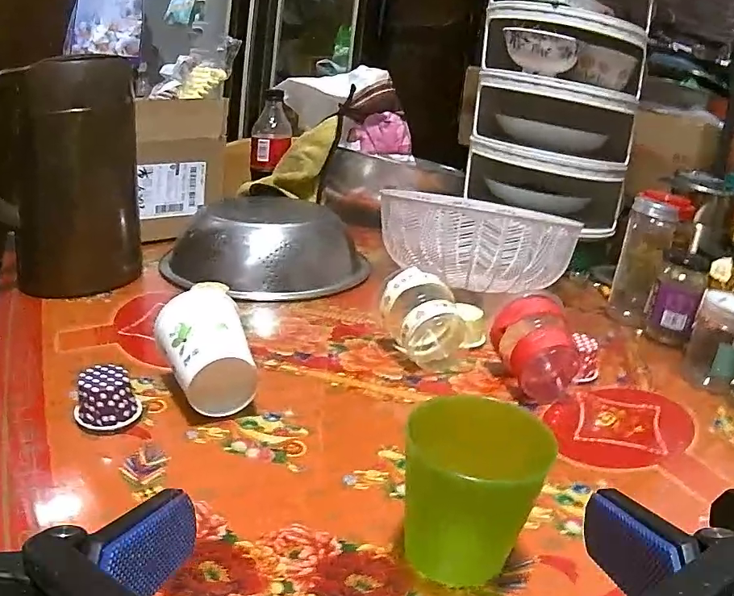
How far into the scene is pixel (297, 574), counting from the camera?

29.6 cm.

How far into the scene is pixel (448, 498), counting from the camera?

26.3 cm.

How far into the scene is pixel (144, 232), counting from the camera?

78.8 cm.

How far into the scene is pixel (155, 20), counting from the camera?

110.8 cm.

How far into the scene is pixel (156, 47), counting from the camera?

113.1 cm.

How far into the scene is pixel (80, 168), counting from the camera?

58.1 cm.

